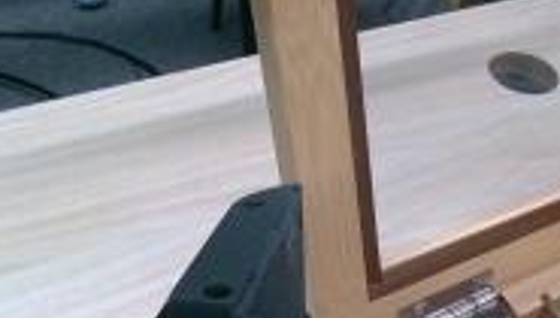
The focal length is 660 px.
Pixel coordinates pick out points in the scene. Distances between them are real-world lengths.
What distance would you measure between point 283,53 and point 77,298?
0.192 metres

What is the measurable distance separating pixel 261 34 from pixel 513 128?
9.3 cm

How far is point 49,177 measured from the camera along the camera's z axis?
0.363 meters

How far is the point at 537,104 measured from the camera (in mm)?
208

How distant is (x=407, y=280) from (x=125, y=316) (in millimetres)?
147

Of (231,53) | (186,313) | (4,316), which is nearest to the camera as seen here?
(186,313)

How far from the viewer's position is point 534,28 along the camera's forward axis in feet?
0.647

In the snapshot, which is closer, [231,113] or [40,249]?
[40,249]

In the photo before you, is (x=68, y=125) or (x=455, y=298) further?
(x=68, y=125)

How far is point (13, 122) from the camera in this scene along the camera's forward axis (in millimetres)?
395

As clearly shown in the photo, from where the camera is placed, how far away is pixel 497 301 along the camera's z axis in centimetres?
21.4

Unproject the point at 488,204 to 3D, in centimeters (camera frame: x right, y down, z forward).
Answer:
(6.9, 1.5, 21.1)

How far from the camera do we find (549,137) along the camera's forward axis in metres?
0.215

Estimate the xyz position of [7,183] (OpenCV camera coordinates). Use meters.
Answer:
(-0.135, 0.013, 0.360)

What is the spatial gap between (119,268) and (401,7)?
20.2 cm

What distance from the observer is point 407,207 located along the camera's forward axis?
0.644 feet

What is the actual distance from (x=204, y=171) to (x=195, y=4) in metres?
1.386

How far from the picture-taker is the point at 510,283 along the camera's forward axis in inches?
8.60

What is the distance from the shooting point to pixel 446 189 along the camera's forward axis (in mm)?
201

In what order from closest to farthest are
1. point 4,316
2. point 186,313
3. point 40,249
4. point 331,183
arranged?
1. point 186,313
2. point 331,183
3. point 4,316
4. point 40,249

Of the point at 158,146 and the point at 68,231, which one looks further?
the point at 158,146

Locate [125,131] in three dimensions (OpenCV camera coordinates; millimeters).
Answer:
(-84, -14, 390)

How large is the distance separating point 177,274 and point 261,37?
0.178m
